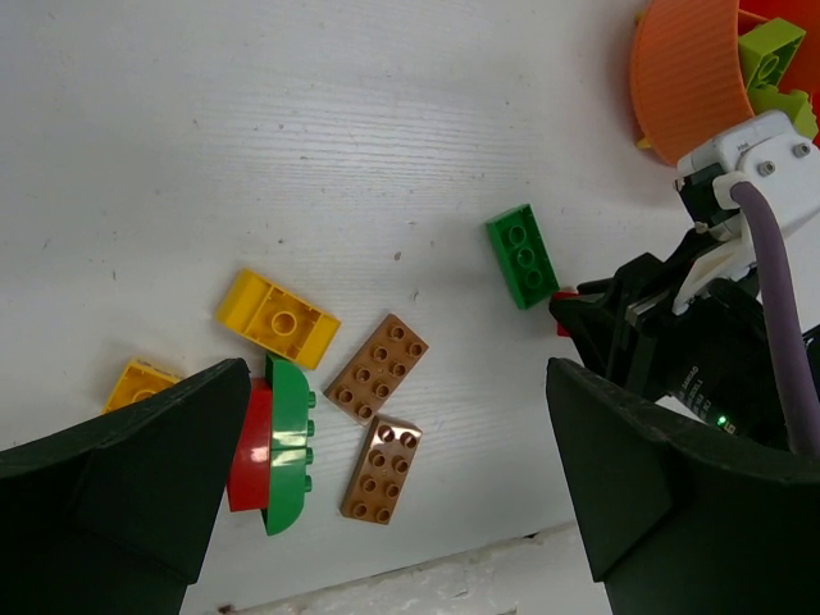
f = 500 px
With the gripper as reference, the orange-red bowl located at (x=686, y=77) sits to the right.
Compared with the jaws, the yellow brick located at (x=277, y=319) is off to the left.
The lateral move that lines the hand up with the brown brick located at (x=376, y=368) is 0.016m left.
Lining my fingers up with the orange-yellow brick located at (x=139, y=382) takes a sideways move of 0.127m left.
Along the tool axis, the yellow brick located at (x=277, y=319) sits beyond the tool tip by 0.085m.
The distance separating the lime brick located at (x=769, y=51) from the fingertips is 0.278m.
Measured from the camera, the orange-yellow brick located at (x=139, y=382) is 0.241m away.
